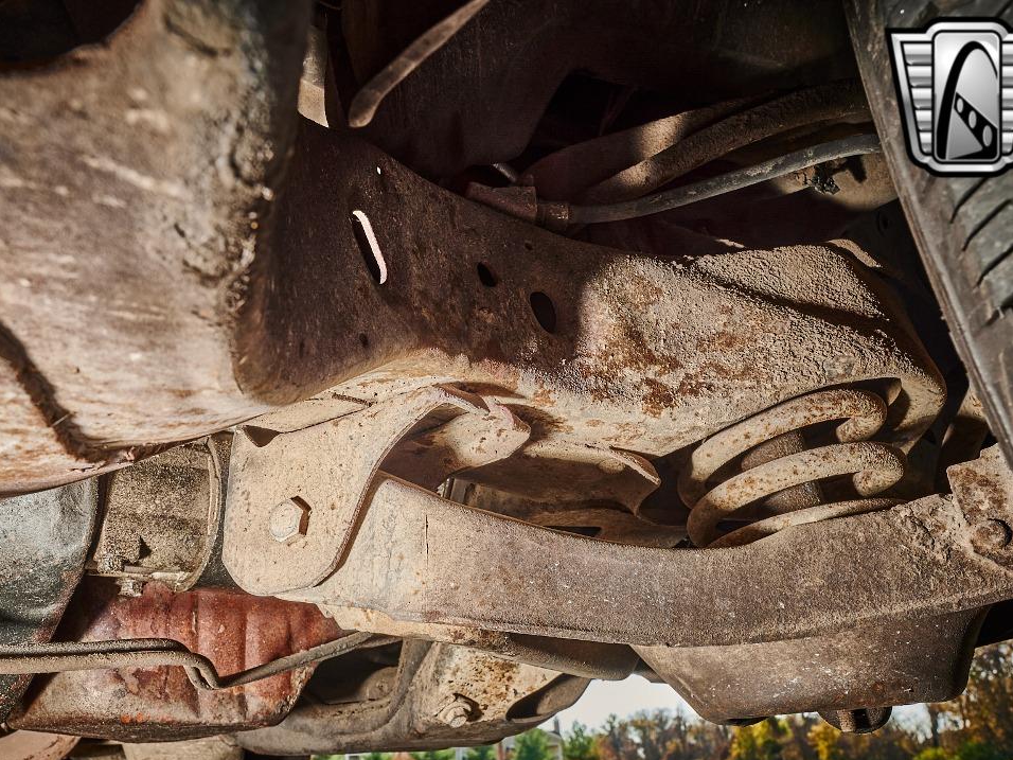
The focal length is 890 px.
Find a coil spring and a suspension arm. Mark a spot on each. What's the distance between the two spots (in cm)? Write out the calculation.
Coil spring: at (791, 466), depth ≈ 51.7 cm
Suspension arm: at (680, 581), depth ≈ 48.4 cm
Gap across the image ≈ 9.6 cm
Depth gap = 51.7 - 48.4 = 3.3 cm
Total distance = sqrt(gap across the image^2 + depth gap^2) = sqrt(9.6^2 + 3.3^2) = 10.2 cm
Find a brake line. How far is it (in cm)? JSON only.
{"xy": [28, 651], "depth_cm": 57.0}
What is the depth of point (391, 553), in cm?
46.7
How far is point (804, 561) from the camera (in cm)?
48.3
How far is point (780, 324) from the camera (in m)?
0.50
